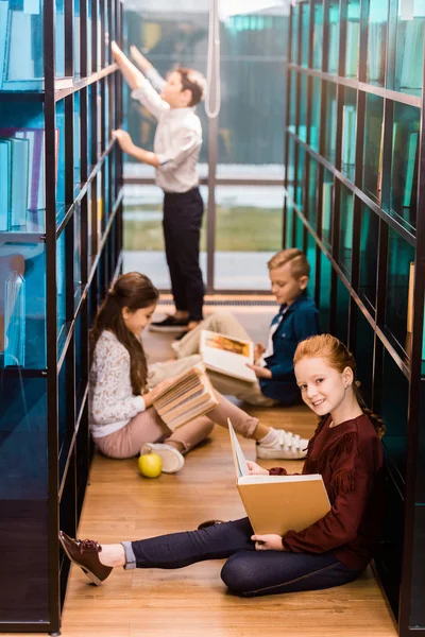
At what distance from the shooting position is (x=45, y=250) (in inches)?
103

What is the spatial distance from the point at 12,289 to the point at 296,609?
118 cm

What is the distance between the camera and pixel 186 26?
22.4 ft

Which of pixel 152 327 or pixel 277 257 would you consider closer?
pixel 277 257

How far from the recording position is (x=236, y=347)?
4.80 m

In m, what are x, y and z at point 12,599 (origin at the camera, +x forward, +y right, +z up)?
(2.80, -0.52, -0.73)

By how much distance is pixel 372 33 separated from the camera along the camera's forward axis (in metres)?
3.46

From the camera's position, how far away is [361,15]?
11.8 ft

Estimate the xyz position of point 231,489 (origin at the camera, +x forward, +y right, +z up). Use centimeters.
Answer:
(386, 7, -62)

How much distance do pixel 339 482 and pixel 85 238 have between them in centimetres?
123

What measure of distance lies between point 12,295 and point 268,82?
4628mm

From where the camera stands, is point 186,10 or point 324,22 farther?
point 186,10

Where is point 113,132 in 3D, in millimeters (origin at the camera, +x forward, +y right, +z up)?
(5289, -490, 919)

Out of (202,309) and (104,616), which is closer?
(104,616)

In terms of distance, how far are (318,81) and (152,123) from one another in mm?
2066

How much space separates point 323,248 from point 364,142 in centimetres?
100

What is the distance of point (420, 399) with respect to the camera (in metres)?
2.71

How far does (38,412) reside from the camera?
273 centimetres

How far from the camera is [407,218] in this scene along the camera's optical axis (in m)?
2.89

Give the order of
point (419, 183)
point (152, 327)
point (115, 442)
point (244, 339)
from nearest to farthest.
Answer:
1. point (419, 183)
2. point (115, 442)
3. point (244, 339)
4. point (152, 327)

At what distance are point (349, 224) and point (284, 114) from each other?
10.6ft

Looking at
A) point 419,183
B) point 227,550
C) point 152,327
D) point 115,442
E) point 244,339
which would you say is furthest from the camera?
point 152,327

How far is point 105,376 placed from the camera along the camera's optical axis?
395 cm
